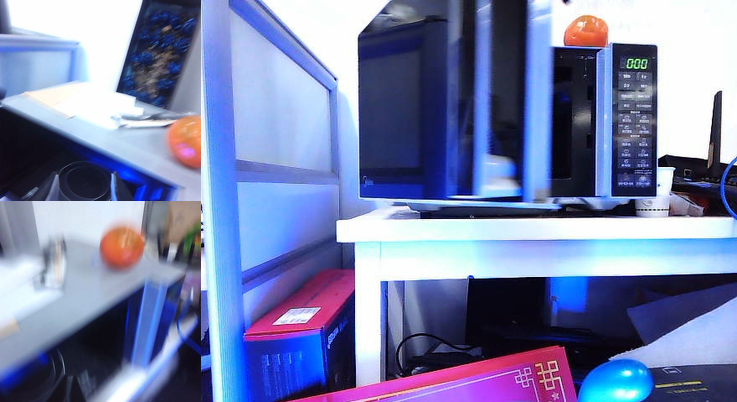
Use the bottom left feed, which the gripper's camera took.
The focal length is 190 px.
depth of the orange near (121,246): 11.8 inches.
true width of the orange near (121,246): 2.8 inches.
